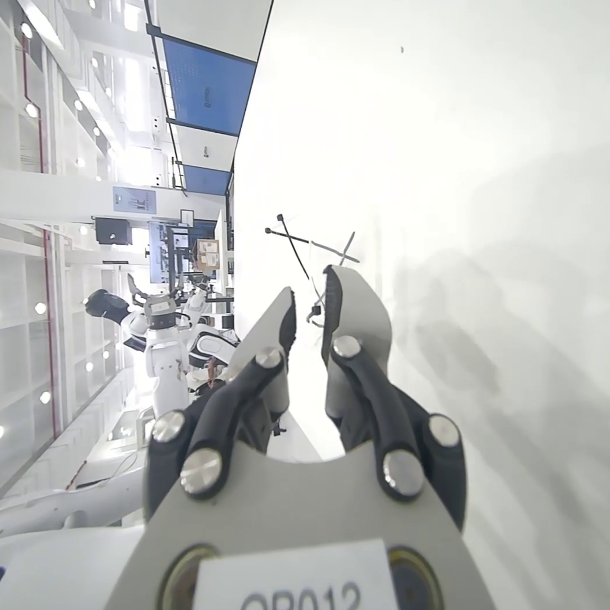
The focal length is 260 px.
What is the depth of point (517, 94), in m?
0.085
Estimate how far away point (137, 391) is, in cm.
476.5
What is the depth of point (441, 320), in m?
0.114
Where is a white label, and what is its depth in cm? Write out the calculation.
Position in the image: (347, 577)
Opposite edges: (198, 576), (390, 576)
Span in the image = 390 - 198 = 192 px
Actual span ≈ 3.2 cm
Distance from the camera = focal length * actual span / span in the image = 260 * 3.2 / 192 = 4.3 cm
